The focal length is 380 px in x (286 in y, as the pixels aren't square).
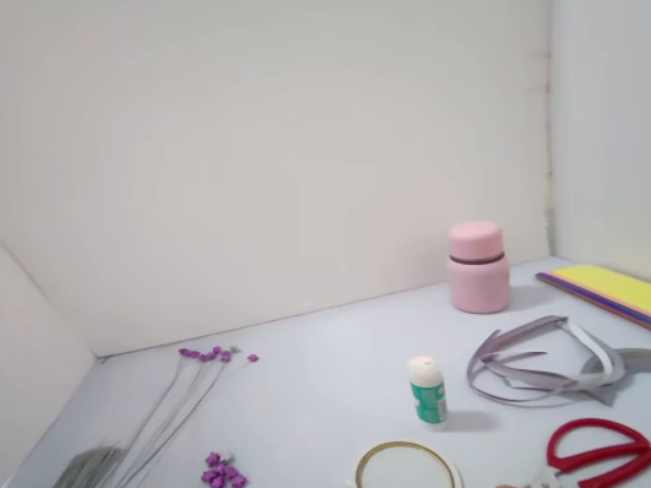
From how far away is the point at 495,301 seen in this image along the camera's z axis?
0.56 m

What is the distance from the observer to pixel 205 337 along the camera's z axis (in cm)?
60.3

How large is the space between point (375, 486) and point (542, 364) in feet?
0.85

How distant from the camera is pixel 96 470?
1.185ft

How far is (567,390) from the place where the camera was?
37.9cm

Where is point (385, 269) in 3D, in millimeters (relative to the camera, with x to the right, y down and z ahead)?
(169, 101, 1119)

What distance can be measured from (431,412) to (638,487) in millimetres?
154

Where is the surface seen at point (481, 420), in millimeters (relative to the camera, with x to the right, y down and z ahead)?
(151, 230, 367)

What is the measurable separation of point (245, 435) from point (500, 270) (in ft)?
1.39

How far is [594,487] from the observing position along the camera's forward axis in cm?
28.9

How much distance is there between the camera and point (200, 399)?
458 mm

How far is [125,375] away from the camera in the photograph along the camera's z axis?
20.79 inches

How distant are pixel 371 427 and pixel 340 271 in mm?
757

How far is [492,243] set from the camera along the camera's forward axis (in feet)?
1.73

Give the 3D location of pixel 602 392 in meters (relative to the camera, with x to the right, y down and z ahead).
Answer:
(0.272, 0.196, 0.387)

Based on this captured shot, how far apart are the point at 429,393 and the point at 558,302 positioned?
327mm

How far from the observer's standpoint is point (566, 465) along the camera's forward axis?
315mm
